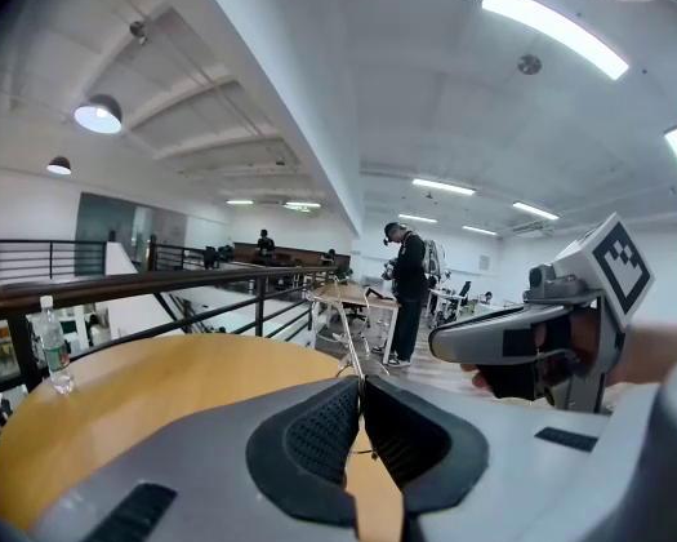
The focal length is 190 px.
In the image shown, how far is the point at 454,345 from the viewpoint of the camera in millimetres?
129

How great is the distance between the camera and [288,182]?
5.697 m

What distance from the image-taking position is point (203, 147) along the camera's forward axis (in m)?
3.866

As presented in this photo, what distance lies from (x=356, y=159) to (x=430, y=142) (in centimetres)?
157.7

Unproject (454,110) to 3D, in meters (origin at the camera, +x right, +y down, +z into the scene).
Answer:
(1.723, -2.549, 2.238)

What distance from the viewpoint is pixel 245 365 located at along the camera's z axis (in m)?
0.569

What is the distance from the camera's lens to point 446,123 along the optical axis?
2.559 meters

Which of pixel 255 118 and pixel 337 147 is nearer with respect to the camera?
pixel 337 147

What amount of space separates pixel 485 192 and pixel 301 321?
5455mm

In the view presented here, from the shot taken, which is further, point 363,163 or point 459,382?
point 363,163

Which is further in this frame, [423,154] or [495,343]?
[423,154]

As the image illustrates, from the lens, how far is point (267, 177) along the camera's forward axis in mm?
5487

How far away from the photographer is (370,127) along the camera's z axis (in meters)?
3.160

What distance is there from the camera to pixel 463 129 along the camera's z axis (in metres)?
2.564

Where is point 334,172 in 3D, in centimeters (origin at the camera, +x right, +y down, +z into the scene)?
(-7.3, -139.1, 260.5)

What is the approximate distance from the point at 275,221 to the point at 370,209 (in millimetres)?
3126

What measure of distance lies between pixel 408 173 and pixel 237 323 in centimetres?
511.8

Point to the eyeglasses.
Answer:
(351, 346)
